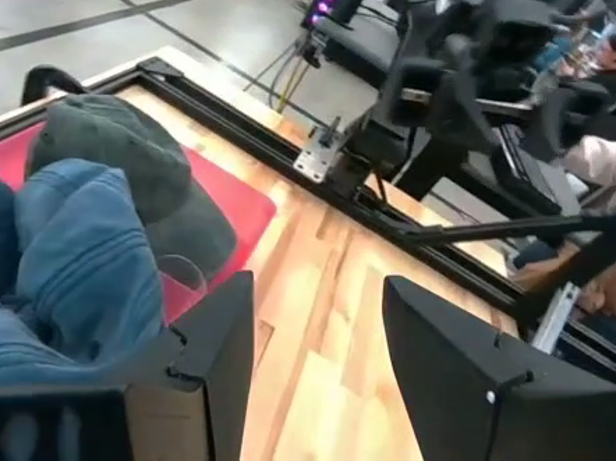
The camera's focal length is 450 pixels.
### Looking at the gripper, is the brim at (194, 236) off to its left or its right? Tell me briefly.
Left, no doubt.

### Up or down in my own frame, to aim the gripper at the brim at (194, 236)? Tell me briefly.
You'd move down.

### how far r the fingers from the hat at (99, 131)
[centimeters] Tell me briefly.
It's 31.8 cm.

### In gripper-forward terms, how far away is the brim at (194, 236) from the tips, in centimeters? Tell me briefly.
The brim at (194, 236): 32.1 cm.

